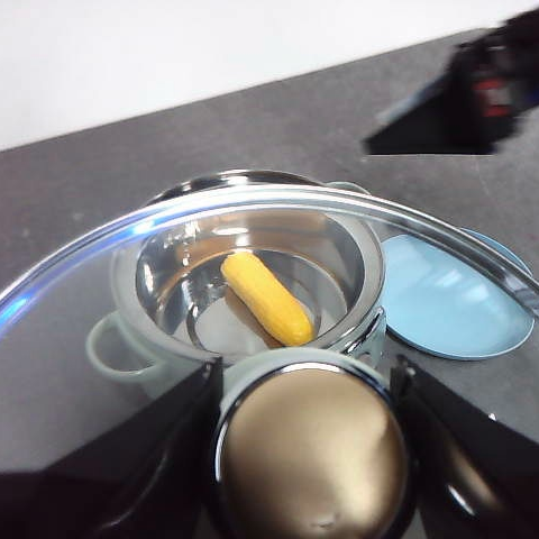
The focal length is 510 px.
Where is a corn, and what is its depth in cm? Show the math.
Location: (268, 300)
Edge pixels: (252, 312), (283, 286)
Size in the image = √((283 − 252)² + (312 − 286)²) = 40 px
Actual size ≈ 3.9 cm
Depth = focal length × actual size ÷ size in the image = 510 × 3.9 ÷ 40 = 49.7 cm
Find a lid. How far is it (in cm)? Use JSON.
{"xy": [48, 370], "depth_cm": 51.9}
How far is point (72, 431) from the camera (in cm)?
47.5
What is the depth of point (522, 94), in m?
0.316
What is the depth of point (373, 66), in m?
1.004
